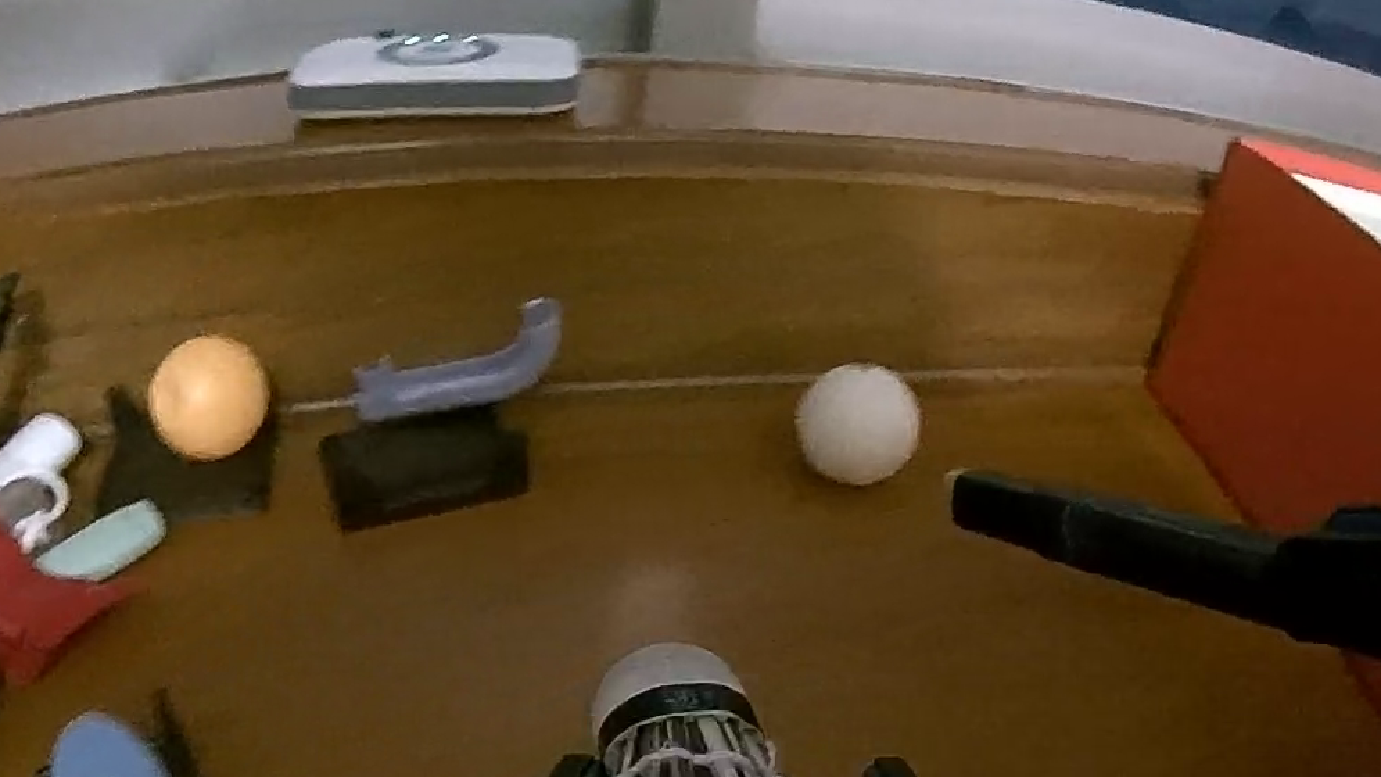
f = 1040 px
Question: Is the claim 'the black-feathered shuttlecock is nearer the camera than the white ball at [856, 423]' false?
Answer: no

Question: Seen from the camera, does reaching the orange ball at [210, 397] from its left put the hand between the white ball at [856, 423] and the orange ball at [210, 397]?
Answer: no

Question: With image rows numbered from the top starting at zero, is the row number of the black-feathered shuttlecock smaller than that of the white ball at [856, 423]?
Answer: no

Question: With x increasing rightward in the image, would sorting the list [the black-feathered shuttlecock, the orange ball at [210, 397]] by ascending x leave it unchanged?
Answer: no

